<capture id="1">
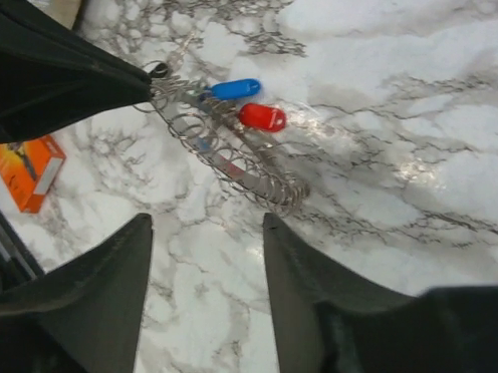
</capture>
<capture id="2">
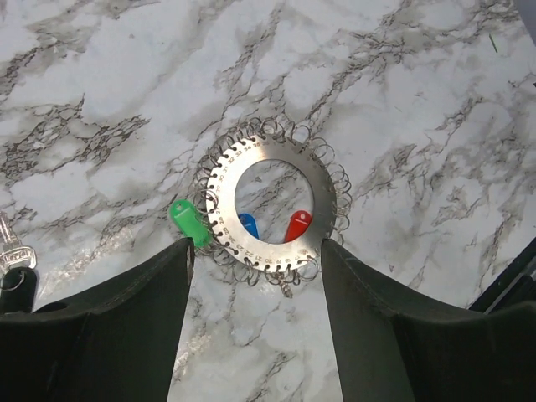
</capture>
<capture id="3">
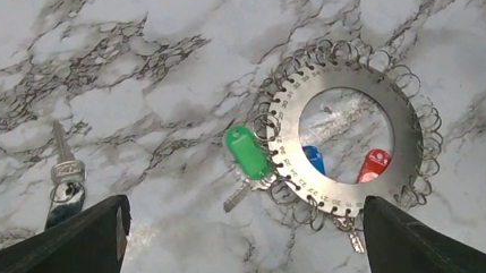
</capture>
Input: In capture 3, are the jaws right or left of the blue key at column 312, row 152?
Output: left
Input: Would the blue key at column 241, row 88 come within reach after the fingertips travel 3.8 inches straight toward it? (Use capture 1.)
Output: No.
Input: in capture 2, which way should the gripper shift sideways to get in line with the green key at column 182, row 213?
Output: left
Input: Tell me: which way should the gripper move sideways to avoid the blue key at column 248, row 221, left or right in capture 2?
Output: right
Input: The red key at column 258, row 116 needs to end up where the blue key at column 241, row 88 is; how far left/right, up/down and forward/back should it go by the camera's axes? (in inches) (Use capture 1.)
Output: left: 0.6, up: 1.0, forward: 0.3
